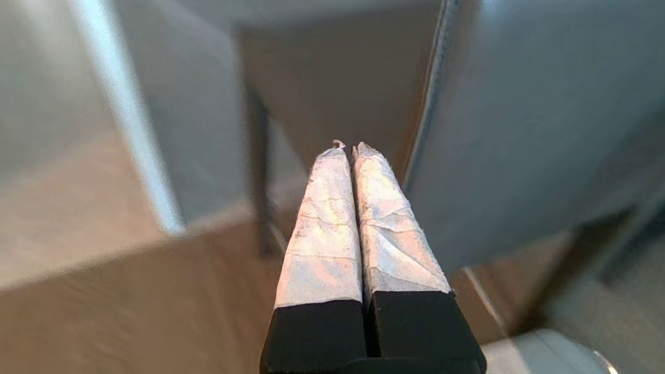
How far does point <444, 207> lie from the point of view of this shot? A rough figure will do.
28 cm
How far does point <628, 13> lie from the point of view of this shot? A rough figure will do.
20 cm
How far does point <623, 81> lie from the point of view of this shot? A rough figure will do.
25 cm
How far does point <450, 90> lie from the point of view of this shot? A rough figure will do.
20 cm
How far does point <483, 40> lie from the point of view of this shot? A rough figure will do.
18 cm
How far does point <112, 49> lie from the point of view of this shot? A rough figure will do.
61 cm
